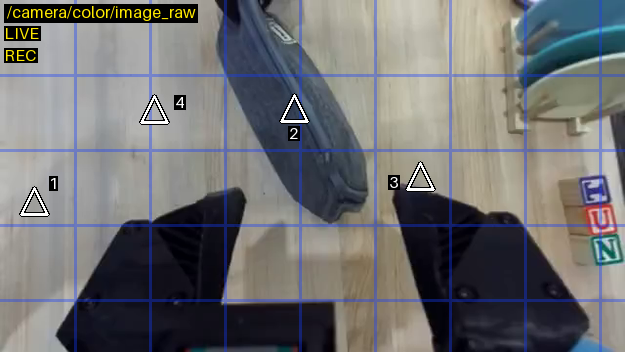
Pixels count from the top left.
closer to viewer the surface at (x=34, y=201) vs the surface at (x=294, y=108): the surface at (x=294, y=108)
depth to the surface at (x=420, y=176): 386 mm
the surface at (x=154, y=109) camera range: 385 mm
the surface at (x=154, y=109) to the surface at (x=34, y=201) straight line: 153 mm
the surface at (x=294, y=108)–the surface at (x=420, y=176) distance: 166 mm
